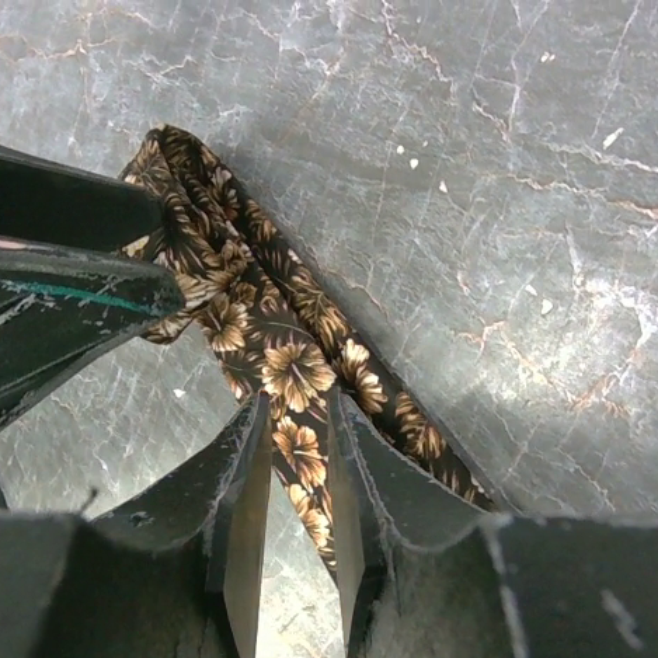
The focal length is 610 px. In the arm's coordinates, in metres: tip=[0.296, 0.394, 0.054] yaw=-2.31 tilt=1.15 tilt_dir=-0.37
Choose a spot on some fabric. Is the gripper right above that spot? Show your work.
Fabric: at (284, 340)
Going straight down, the gripper lands at: (392, 409)
Error right in the picture ≈ -0.034 m
Error up in the picture ≈ 0.023 m
Picture right, in the arm's axes = (cos(yaw), sin(yaw)) = (cos(-2.31), sin(-2.31)) = (-0.674, -0.739)
Picture up, in the arm's axes = (-sin(yaw), cos(yaw)) = (0.739, -0.674)
Move = error right × picture right + error up × picture up = -0.034 × (-0.674, -0.739) + 0.023 × (0.739, -0.674) = (0.040, 0.010) m
New position = tip + move = (0.296, 0.394) + (0.040, 0.010) = (0.336, 0.404) m
Length of the move = √(0.040² + 0.010²) = 0.041 m
Lined up (within 0.02 m)? 0.041 ≥ 0.02, so no
